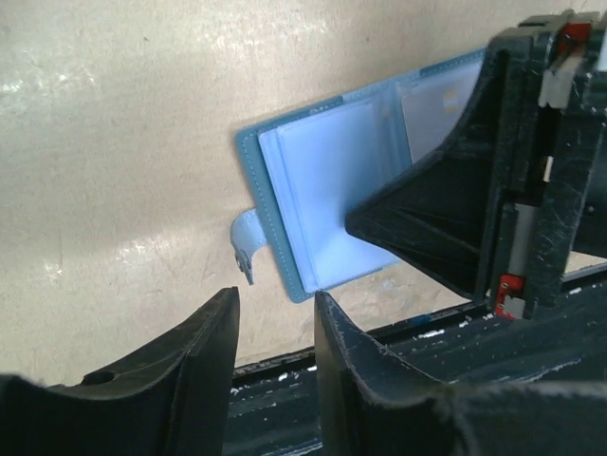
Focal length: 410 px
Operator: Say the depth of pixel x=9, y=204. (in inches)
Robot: Around 7.4 in.
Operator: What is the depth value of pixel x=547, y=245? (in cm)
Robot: It's roughly 13.1 cm from the lens.
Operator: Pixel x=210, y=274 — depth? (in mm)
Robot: I'd say 223 mm.
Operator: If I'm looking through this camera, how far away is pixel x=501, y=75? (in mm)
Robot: Approximately 129 mm.
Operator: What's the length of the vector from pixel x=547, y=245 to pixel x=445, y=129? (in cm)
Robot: About 10.6 cm, straight-line.
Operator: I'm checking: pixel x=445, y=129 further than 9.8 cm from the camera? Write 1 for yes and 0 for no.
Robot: 1
